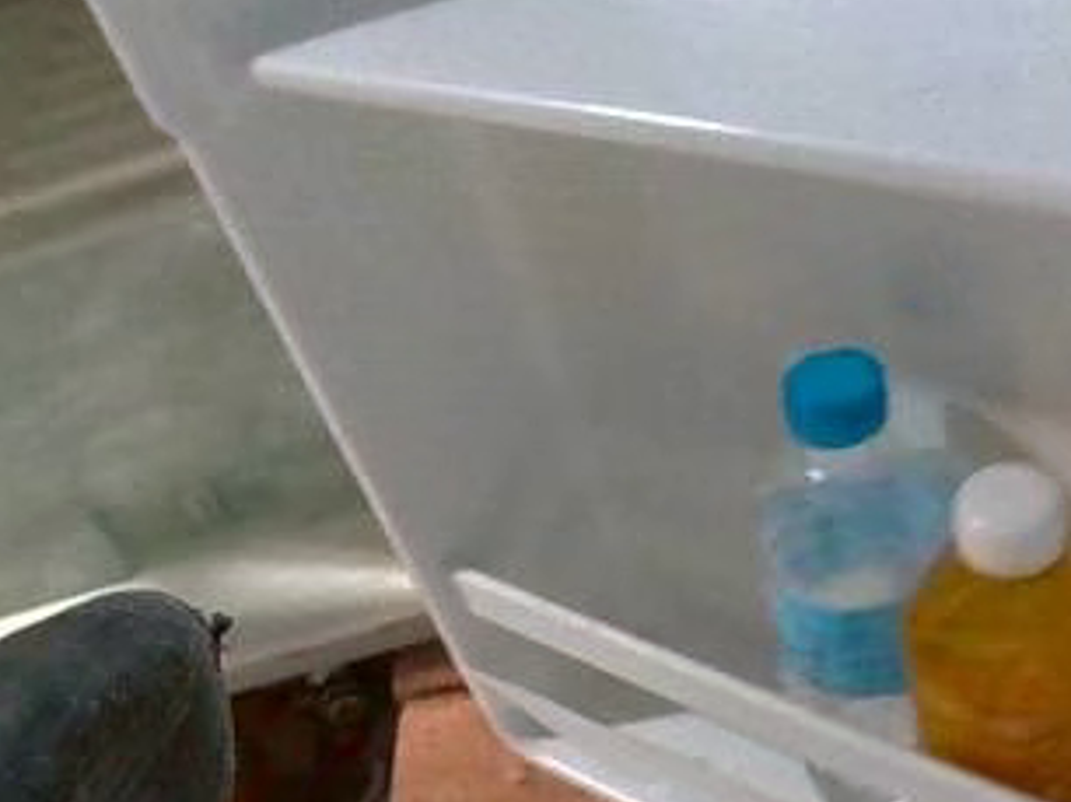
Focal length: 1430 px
> How much jaw opening does the cap at (1013, 516) require? Give it in centimeters. Roughly is fine. Reply in plain English.
Around 3 centimetres across.
> Next, the distance between the bottle at (848, 516) and the cap at (1013, 516). Give it in centimeters. Roughly is fine. Reply in plain English.
roughly 6 centimetres
> Camera-to-bottle at (848, 516) range? Give it in centimeters. Roughly is fine. Reply in plain English.
44 centimetres, roughly.
